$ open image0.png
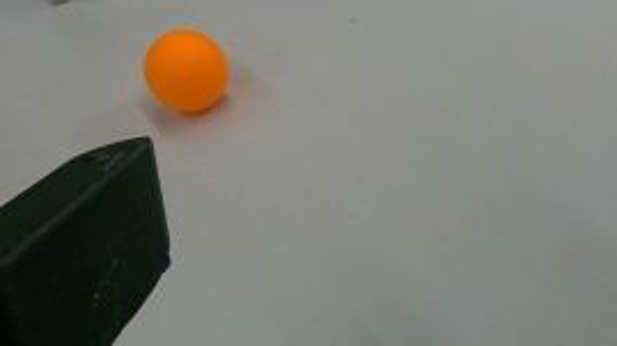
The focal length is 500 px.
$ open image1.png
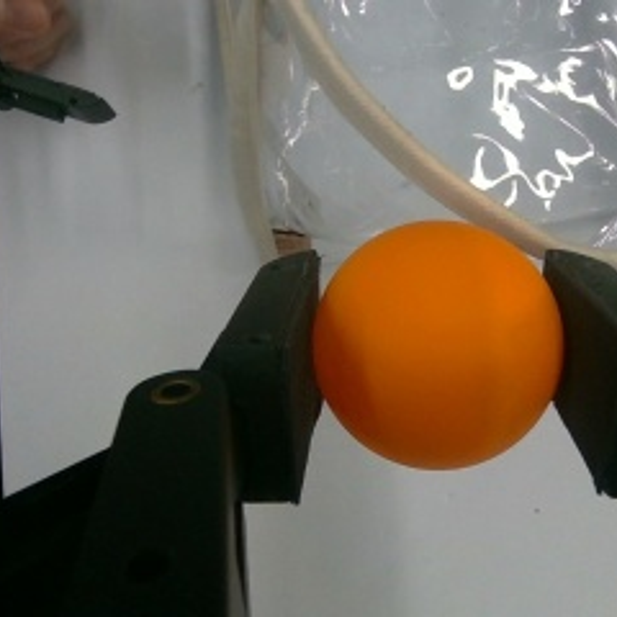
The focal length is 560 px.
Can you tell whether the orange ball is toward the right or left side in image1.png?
Right
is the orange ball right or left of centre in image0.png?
Left
